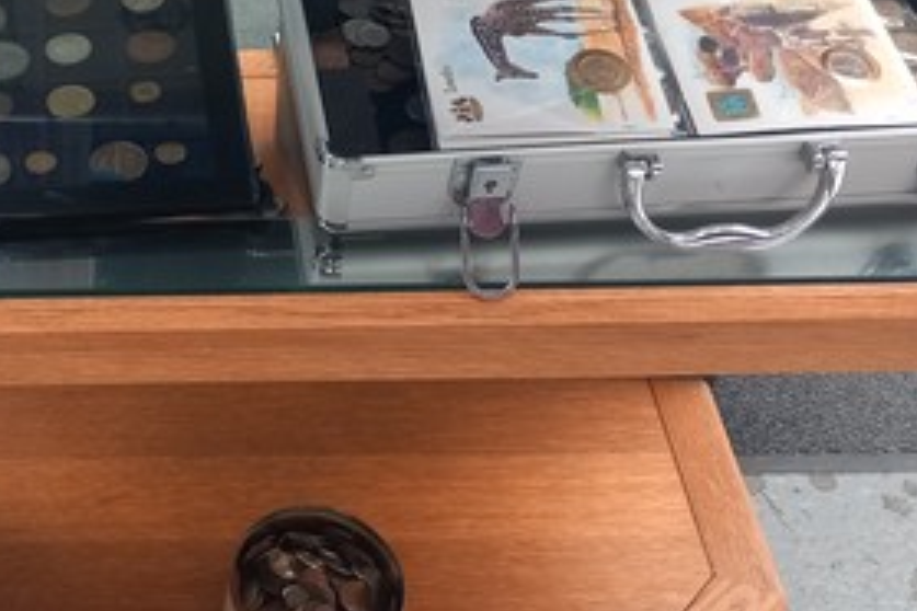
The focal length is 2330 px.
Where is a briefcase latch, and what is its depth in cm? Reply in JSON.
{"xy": [488, 221], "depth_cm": 130.6}
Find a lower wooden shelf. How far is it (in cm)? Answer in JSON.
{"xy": [129, 609], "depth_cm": 163.5}
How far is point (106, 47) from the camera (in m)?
1.420
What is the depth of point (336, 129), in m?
1.314
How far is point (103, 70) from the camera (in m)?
1.407
